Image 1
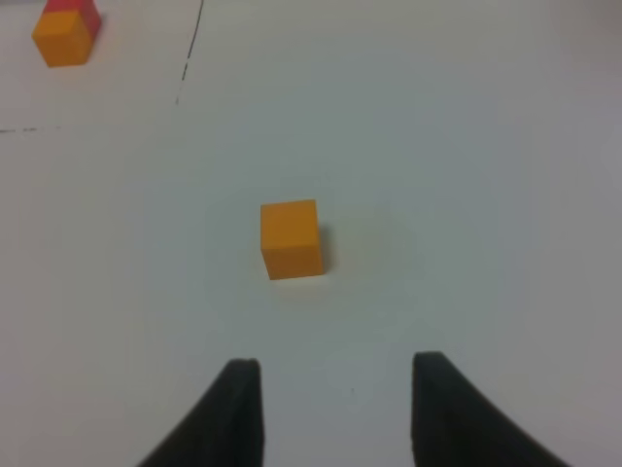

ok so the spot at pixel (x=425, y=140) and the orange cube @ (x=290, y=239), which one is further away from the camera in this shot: spot at pixel (x=425, y=140)
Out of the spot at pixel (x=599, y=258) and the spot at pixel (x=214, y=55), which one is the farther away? spot at pixel (x=214, y=55)
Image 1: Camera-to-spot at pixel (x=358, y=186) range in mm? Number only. 469
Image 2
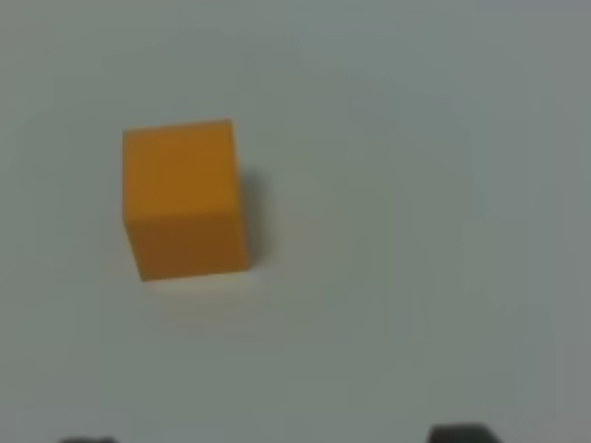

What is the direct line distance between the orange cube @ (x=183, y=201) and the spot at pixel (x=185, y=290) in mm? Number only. 41
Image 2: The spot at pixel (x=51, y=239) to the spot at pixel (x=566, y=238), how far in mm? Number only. 186
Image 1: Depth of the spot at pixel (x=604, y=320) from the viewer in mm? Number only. 375
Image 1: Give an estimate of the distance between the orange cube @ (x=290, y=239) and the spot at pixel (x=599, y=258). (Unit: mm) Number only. 213
